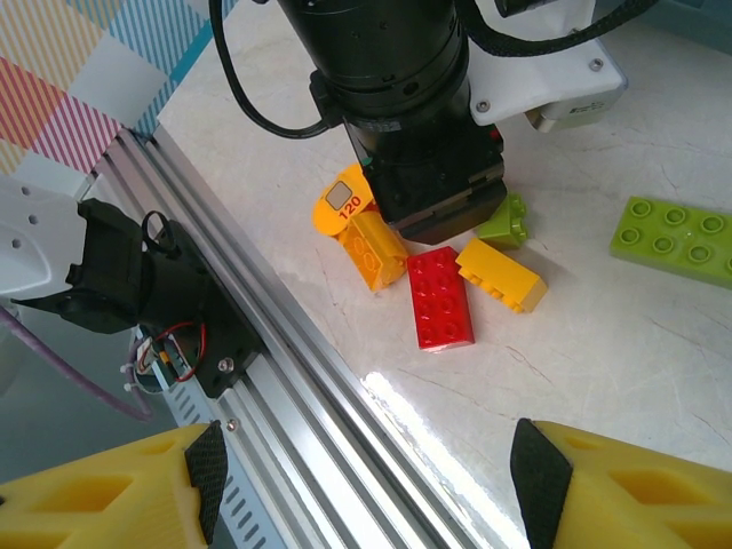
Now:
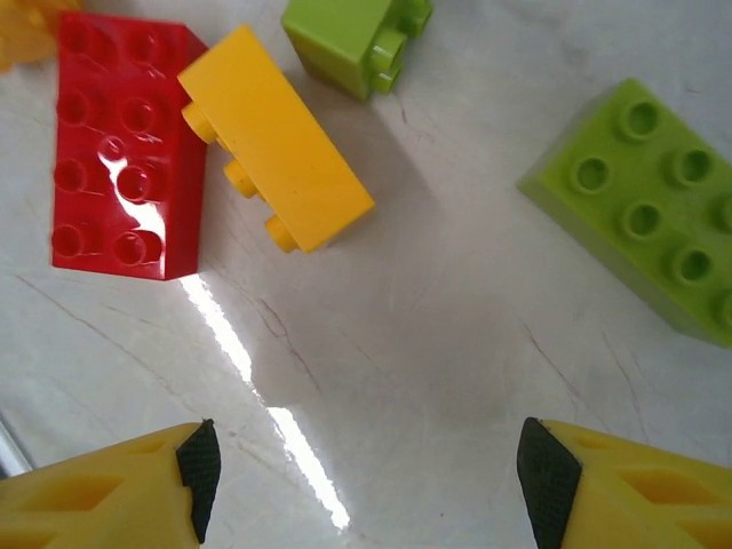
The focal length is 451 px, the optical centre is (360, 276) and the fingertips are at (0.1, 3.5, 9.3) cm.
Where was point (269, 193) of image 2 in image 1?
[501, 287]
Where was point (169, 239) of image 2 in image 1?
[463, 323]
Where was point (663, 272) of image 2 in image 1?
[688, 261]
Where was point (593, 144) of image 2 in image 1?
[624, 225]
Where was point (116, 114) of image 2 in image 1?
[433, 284]
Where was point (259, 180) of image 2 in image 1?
[495, 284]
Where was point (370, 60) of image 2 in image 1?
[513, 230]
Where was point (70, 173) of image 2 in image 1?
[421, 310]
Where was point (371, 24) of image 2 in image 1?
[507, 220]
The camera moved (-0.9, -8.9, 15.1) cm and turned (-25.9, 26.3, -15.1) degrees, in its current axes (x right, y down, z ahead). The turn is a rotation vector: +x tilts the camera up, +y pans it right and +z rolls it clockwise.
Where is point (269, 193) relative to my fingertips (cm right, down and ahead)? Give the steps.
Match in image 1: (501, 287)
Lens distortion: small
With the camera's turn undone = (501, 287) rotated by (25.9, -26.3, 15.1) degrees = (311, 84)
Disparity in y = 84 − 193 = -109 px
Pixels from centre = 84 − 276 = -192 px
Depth = (focal length × move down − pixels from centre × move ahead) / disparity = (451 × (-8.9) − (-192) × 15.1) / (-109) = (-4013.9 − (-2899.2)) / (-109) = -1114.7 / (-109) = 10.2 cm
Right of the camera = (x − centre x) × depth / focal length = (269 − 360) × 10.2 / 451 = -2.1 cm
Down from the camera = (y − centre y) × depth / focal length = (193 − 276) × 10.2 / 451 = -1.9 cm
From the fingertips = (right, down, depth) − fingertips = (-2.1, -1.9, 10.2) − (0.1, 3.5, 9.3) = (-2.2, -5.4, 0.9) cm
If I closed now, would that point be between the fingertips? no
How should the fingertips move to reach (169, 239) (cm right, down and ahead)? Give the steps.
Match in image 1: (463, 323)
Lens distortion: small
With the camera's turn undone = (463, 323) rotated by (25.9, -26.3, 15.1) degrees = (263, 109)
Disparity in y = 109 − 239 = -130 px
Pixels from centre = 109 − 276 = -167 px
Depth = (focal length × move down − pixels from centre × move ahead) / disparity = (451 × (-8.9) − (-167) × 15.1) / (-130) = (-4013.9 − (-2521.7)) / (-130) = -1492.2 / (-130) = 11.5 cm
Right of the camera = (x − centre x) × depth / focal length = (169 − 360) × 11.5 / 451 = -4.9 cm
Down from the camera = (y − centre y) × depth / focal length = (239 − 276) × 11.5 / 451 = -0.9 cm
From the fingertips = (right, down, depth) − fingertips = (-4.9, -0.9, 11.5) − (0.1, 3.5, 9.3) = (-5.0, -4.4, 2.2) cm
If I closed now, would that point be between the fingertips? no
